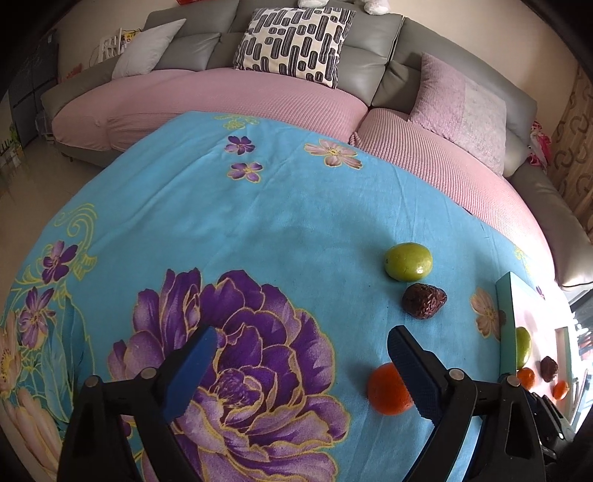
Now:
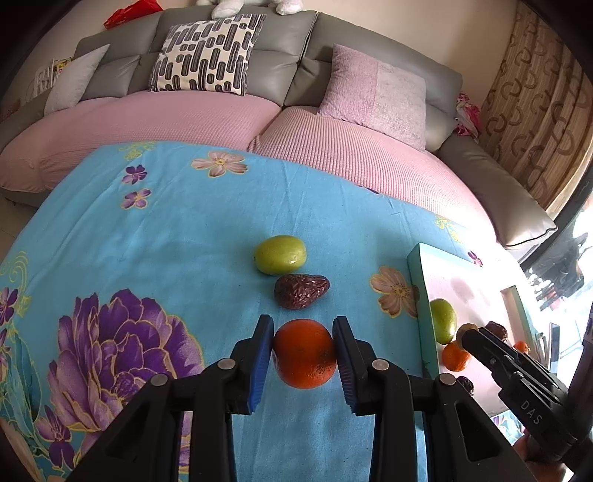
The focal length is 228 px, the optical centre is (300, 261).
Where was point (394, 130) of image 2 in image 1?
[478, 150]
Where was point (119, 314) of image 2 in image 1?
[231, 299]
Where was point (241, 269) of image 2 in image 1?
[370, 269]
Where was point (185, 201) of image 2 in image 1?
[304, 184]
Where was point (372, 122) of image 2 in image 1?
[459, 138]
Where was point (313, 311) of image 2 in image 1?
[431, 322]
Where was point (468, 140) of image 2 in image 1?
[539, 171]
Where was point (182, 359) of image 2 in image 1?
[311, 360]
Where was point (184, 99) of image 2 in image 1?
[275, 81]
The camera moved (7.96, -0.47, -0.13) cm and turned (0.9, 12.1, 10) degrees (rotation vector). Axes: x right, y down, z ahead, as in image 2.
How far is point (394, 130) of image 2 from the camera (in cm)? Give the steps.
Match in image 1: (478, 150)
Lens distortion: too large to triangulate
Estimated depth: about 61.9 cm
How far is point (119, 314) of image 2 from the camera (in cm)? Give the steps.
Match in image 1: (231, 299)
Lens distortion: too large to triangulate
Estimated depth: about 14.7 cm
